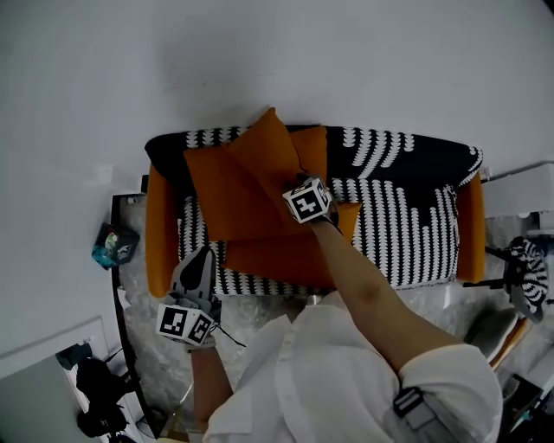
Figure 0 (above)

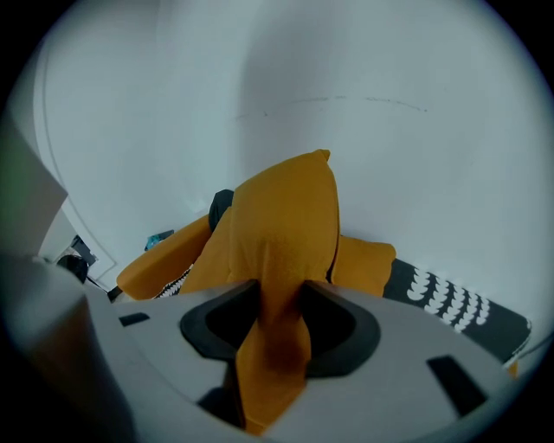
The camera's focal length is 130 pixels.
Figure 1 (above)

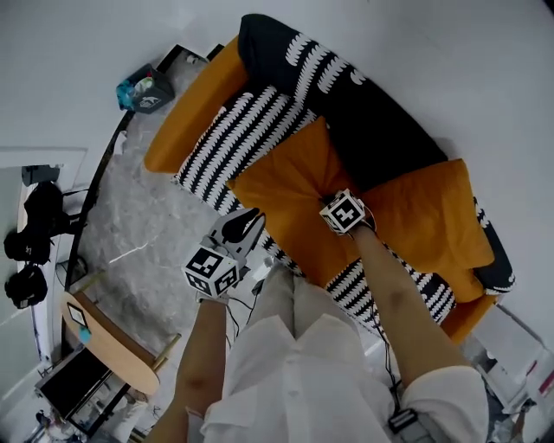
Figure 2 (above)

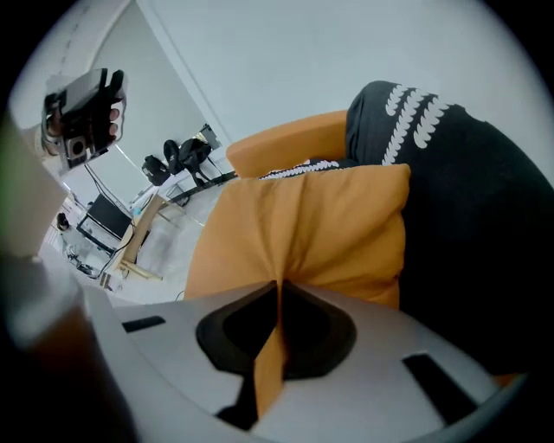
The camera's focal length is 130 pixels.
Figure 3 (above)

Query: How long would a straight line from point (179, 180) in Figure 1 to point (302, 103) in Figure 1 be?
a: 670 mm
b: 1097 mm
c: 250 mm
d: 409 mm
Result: b
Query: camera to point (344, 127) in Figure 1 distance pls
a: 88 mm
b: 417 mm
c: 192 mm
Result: c
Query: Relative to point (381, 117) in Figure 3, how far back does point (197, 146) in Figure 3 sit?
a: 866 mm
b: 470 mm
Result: a
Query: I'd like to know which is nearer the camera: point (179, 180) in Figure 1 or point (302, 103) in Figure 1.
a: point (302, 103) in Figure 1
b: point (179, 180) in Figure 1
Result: a
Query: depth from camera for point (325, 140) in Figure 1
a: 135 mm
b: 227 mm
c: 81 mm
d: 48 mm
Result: b
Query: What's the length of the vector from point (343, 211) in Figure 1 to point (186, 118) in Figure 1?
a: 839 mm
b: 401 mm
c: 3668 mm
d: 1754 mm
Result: a
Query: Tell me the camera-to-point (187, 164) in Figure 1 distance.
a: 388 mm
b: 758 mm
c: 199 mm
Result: b
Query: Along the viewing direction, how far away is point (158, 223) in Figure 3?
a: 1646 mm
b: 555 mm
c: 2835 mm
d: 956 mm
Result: a
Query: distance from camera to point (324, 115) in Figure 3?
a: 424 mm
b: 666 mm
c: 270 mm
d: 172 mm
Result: a
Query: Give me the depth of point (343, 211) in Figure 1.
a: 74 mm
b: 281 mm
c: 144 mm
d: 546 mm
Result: b
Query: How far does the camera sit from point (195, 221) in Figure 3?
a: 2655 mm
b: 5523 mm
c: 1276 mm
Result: c
